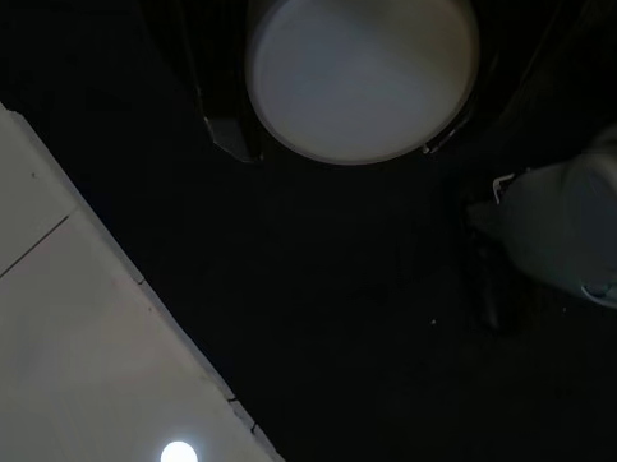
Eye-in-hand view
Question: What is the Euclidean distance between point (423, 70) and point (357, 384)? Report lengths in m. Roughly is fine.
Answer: approximately 0.54 m

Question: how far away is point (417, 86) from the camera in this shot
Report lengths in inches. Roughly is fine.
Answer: approximately 3 in

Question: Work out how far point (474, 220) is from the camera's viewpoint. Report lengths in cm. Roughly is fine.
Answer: approximately 56 cm

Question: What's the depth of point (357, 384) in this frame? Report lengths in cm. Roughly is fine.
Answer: approximately 58 cm

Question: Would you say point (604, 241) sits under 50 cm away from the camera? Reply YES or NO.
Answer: YES

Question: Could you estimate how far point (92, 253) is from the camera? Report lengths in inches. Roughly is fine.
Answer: approximately 25 in

